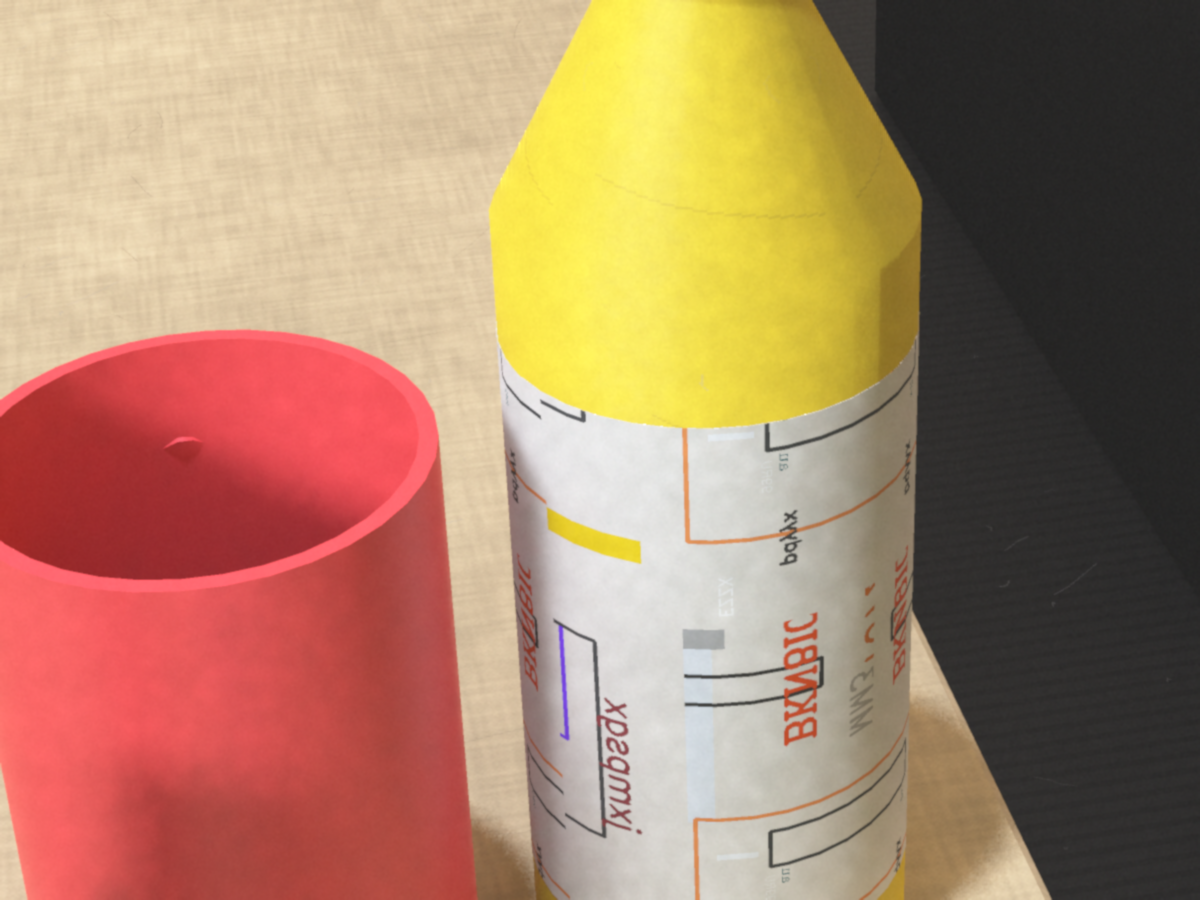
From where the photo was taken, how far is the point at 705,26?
39.7 centimetres

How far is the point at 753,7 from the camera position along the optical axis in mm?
399

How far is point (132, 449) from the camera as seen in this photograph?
0.46 metres

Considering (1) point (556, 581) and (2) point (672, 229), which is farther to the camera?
(1) point (556, 581)

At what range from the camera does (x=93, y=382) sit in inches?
17.67

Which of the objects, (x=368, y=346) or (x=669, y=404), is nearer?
(x=669, y=404)

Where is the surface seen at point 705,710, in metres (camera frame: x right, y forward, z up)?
(0.017, 0.440, -0.041)

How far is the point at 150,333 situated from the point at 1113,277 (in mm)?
1185

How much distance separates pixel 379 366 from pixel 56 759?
80mm

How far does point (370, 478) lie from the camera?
0.46 m

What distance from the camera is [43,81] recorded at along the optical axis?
81.9cm

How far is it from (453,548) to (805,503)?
0.19m

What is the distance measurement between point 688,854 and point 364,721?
0.226 feet

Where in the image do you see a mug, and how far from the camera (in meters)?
(242, 673), 0.401 meters

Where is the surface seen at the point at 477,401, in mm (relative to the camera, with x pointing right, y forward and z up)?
(-29, 654, 11)

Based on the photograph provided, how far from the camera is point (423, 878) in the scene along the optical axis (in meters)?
0.44

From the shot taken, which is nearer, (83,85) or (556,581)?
(556,581)

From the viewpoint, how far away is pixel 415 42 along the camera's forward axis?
32.76 inches
